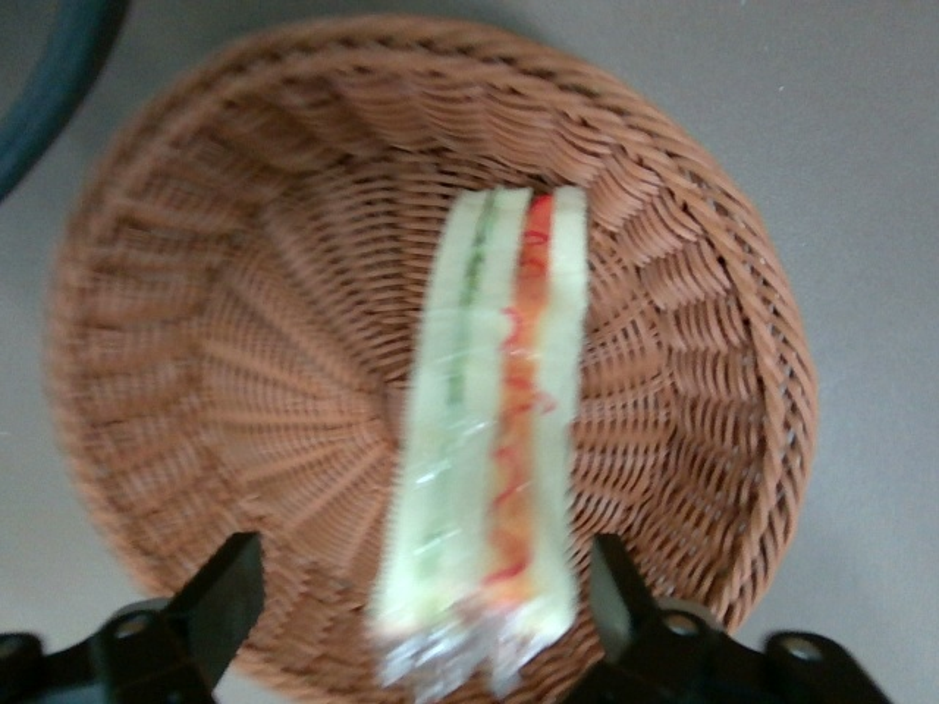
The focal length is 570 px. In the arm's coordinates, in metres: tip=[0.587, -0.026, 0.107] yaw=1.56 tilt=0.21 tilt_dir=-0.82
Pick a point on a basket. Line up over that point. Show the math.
Basket: pixel (264, 352)
Spot straight below the gripper: (431, 541)
Gap right in the image ≈ -0.097 m
Gap up in the image ≈ 0.024 m
Image right, in the arm's axes = (cos(yaw), sin(yaw)) = (cos(1.56), sin(1.56)) = (0.011, 1.000)
Image up, in the arm's axes = (-sin(yaw), cos(yaw)) = (-1.000, 0.011)
Move = gap right * image right + gap up * image up = -0.097 * (0.011, 1.000) + 0.024 * (-1.000, 0.011) = (-0.025, -0.097) m
Goal = tip + move = (0.587, -0.026) + (-0.025, -0.097) = (0.562, -0.123) m
Distance to move = sqrt((-0.025)^2 + (-0.097)^2) = 0.100 m
Already lined up (within 0.02 m)? 0.100 >= 0.02, so no
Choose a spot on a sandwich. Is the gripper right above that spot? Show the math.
Sandwich: pixel (490, 412)
Spot straight below the gripper: (431, 541)
Gap right in the image ≈ 0.016 m
Gap up in the image ≈ 0.034 m
Image right, in the arm's axes = (cos(yaw), sin(yaw)) = (cos(1.56), sin(1.56)) = (0.011, 1.000)
Image up, in the arm's axes = (-sin(yaw), cos(yaw)) = (-1.000, 0.011)
Move = gap right * image right + gap up * image up = 0.016 * (0.011, 1.000) + 0.034 * (-1.000, 0.011) = (-0.034, 0.016) m
Goal = tip + move = (0.587, -0.026) + (-0.034, 0.016) = (0.553, -0.010) m
Distance to move = sqrt((-0.034)^2 + 0.016^2) = 0.038 m
Lined up (within 0.02 m)? 0.038 >= 0.02, so no
